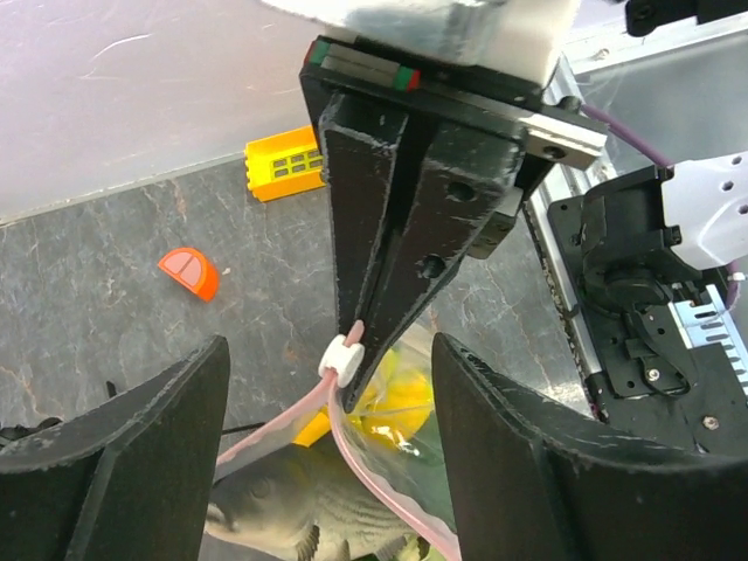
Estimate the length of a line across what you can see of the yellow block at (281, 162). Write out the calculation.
True size ≈ 7.4 cm
Opposite edges: (275, 135), (290, 196)
Size in pixels = sqrt((290 - 275)^2 + (196 - 135)^2) = 63 px
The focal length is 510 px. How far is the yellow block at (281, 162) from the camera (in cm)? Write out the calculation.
Distance = focal length * true size / size in pixels = 510 * 7.4 / 63 = 59.9 cm
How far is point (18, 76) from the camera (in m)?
0.521
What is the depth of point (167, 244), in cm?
60.4
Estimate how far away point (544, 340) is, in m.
0.471
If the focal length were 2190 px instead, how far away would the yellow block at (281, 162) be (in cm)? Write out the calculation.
Distance = focal length * true size / size in pixels = 2190 * 7.4 / 63 = 257.2 cm
